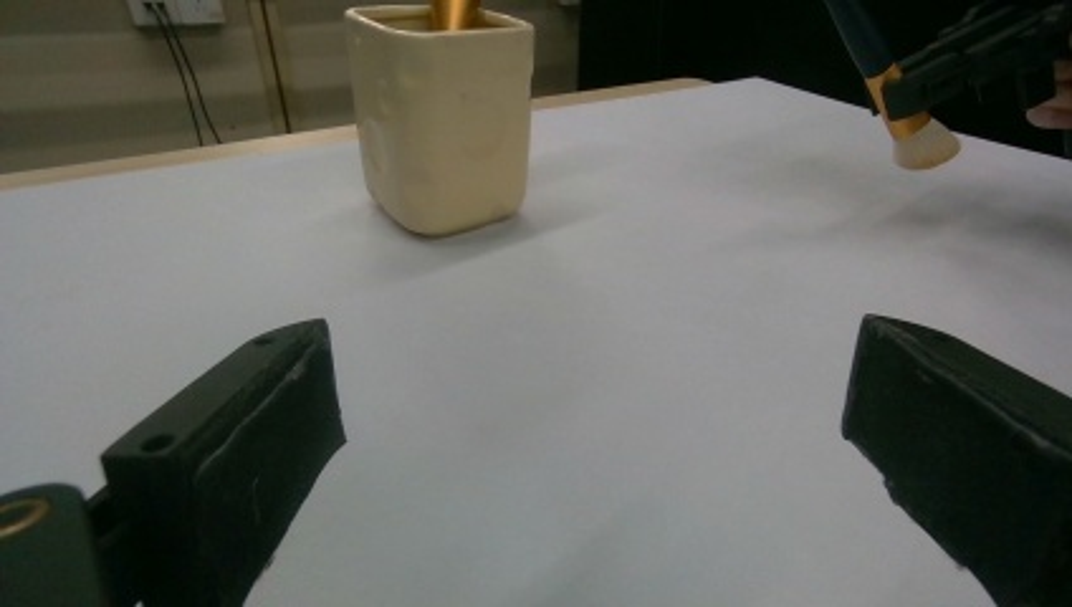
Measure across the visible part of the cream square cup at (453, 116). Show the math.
Physical size ≈ 9.6 cm
Opposite edges: (357, 125), (528, 110)
Size in pixels = √((528 − 357)² + (125 − 110)²) = 172 px
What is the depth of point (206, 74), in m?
1.240
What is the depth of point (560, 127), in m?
0.494
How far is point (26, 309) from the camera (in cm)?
24.3
